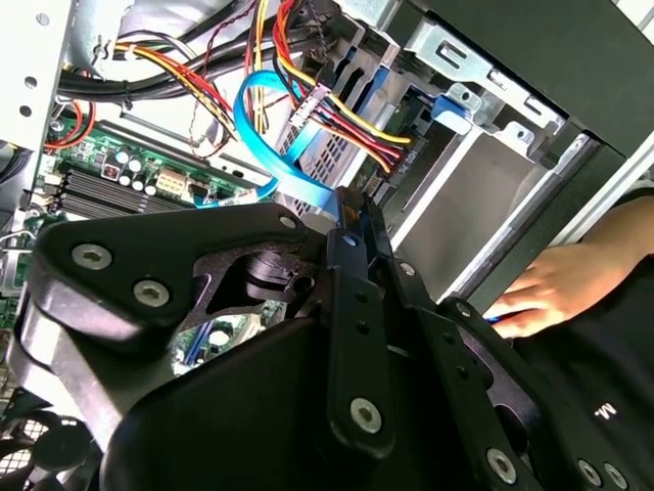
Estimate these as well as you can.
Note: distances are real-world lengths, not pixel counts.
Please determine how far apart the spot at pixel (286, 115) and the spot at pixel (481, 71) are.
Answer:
around 7.1 inches
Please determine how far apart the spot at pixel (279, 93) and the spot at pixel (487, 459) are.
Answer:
around 10.9 inches
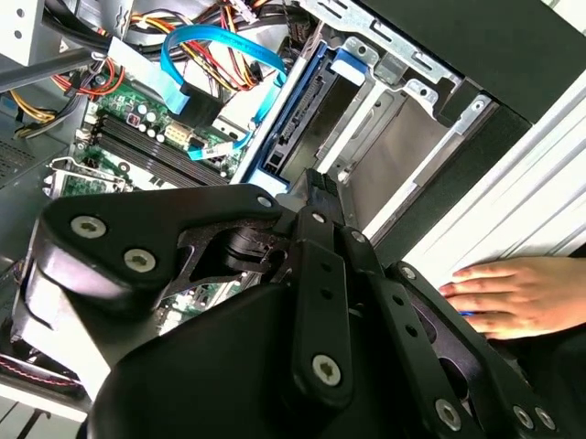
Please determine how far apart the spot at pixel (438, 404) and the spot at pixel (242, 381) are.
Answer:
around 1.5 inches
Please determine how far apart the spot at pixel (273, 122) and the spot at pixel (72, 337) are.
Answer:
around 6.0 inches
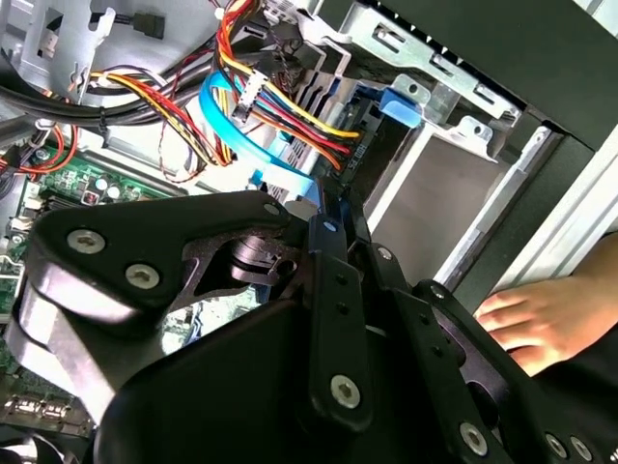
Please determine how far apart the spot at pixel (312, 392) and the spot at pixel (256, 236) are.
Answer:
around 2.1 inches
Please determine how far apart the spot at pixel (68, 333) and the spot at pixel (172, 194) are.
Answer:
around 9.8 inches
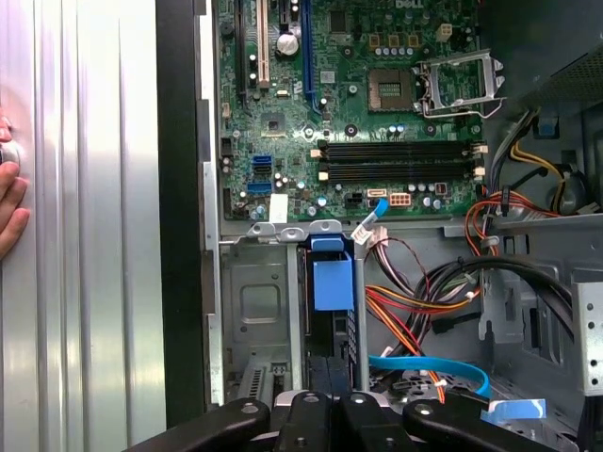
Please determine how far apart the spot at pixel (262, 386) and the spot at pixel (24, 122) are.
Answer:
around 13.0 inches
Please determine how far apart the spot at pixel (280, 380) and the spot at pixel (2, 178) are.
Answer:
around 11.8 inches
